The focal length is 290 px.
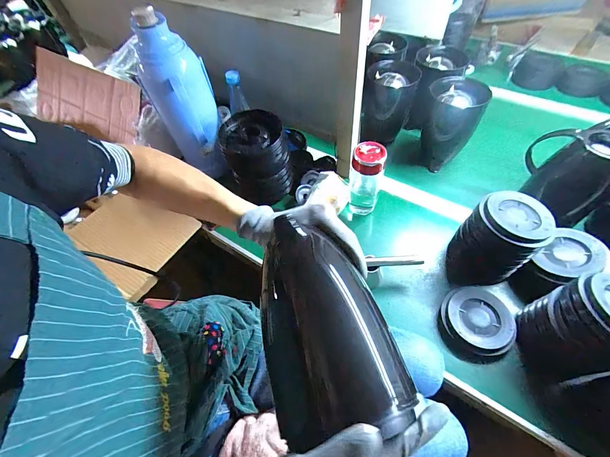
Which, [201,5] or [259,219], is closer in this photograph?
[259,219]

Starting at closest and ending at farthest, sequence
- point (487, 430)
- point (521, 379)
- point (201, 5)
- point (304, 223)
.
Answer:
point (304, 223) → point (521, 379) → point (487, 430) → point (201, 5)

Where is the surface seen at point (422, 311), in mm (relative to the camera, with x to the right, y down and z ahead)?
(229, 161, 563)

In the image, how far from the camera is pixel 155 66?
54.6 centimetres

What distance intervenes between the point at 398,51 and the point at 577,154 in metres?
0.540

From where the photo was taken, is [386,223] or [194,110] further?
[386,223]

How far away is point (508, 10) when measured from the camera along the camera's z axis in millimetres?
1600

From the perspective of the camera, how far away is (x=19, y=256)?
192mm

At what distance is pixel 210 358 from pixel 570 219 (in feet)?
2.447

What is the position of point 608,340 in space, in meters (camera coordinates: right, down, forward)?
(0.441, 0.163, 0.419)

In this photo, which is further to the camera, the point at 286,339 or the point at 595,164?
the point at 595,164

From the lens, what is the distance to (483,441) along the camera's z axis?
0.546 meters

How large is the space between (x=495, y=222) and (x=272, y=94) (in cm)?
67.3

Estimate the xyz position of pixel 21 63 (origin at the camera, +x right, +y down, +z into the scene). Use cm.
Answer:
(-101.2, -58.8, 103.0)

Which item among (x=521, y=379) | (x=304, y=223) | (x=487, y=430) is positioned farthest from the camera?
(x=487, y=430)

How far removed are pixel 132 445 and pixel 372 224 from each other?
583 mm

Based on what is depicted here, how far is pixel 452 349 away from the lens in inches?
20.21

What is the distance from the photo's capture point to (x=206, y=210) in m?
0.368

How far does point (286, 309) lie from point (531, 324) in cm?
44.7

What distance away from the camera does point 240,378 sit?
45.8 cm

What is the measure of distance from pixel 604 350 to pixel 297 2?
0.831 meters

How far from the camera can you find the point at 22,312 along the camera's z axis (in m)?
0.182

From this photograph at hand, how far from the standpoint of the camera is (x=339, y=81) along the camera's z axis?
0.756 metres
